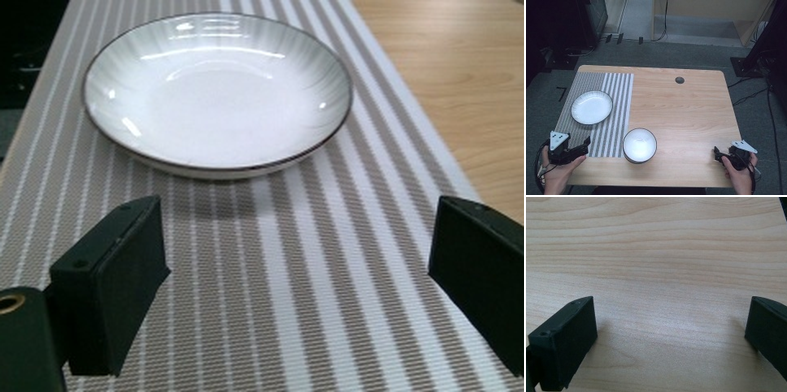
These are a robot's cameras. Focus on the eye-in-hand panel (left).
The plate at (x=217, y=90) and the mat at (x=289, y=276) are 16 cm apart.
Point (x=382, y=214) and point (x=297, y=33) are 17 cm apart.
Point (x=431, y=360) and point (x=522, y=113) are 25 cm apart.
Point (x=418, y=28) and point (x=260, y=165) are 30 cm apart.
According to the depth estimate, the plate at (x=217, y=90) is 28 cm from the camera.
